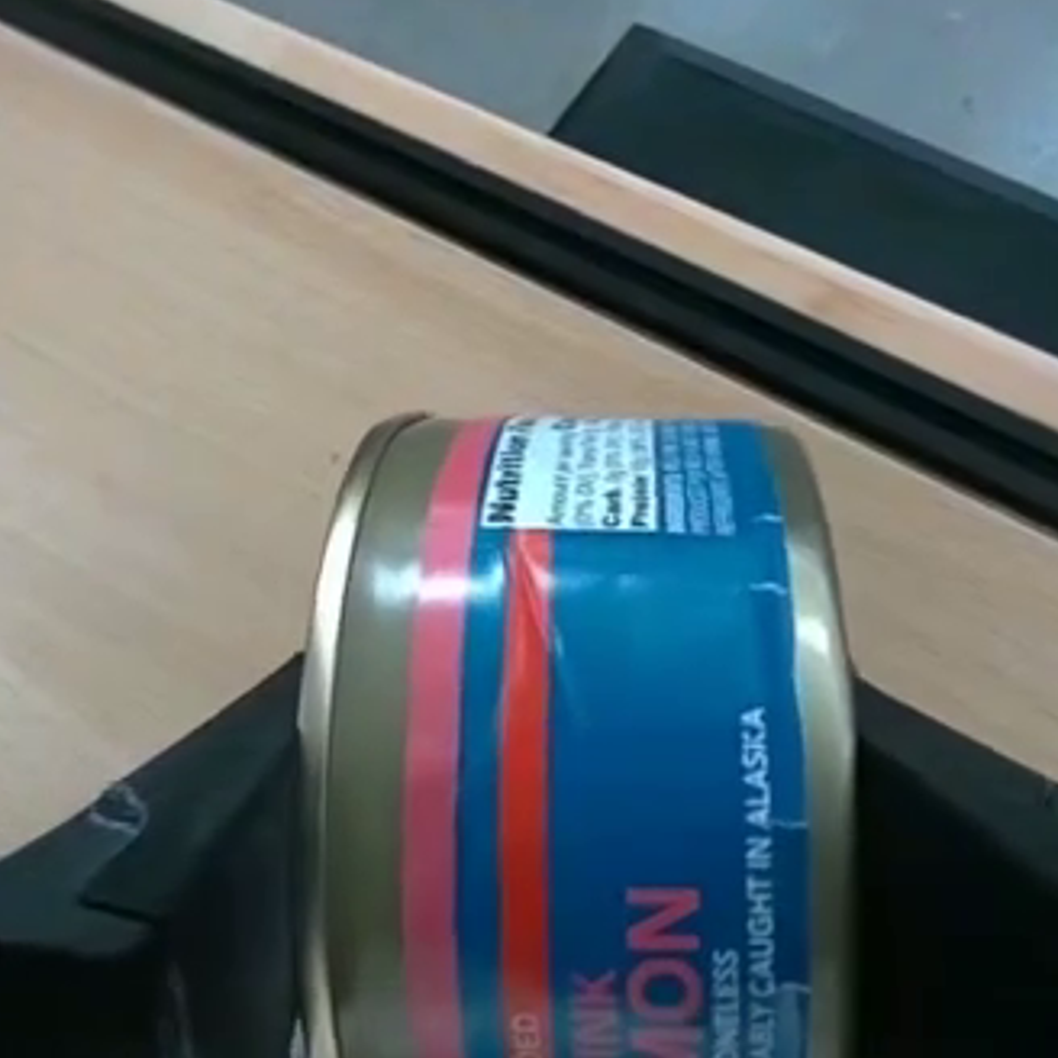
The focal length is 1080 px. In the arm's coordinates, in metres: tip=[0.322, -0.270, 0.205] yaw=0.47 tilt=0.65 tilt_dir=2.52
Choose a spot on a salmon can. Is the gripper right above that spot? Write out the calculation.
Salmon can: pixel (575, 766)
Where the gripper would land: (589, 717)
Error right in the picture ≈ 0.004 m
Error up in the picture ≈ -0.005 m
Picture right, in the arm's axes = (cos(yaw), sin(yaw)) = (cos(0.47), sin(0.47)) = (0.892, 0.453)
Picture up, in the arm's axes = (-sin(yaw), cos(yaw)) = (-0.453, 0.892)
Move = error right × picture right + error up × picture up = 0.004 × (0.892, 0.453) + (-0.005) × (-0.453, 0.892) = (0.006, -0.003) m
Goal = tip + move = (0.322, -0.270) + (0.006, -0.003) = (0.328, -0.273) m
Length of the move = √(0.006² + (-0.003)²) = 0.007 m
Lined up (within 0.02 m)? 0.007 < 0.02, so yes
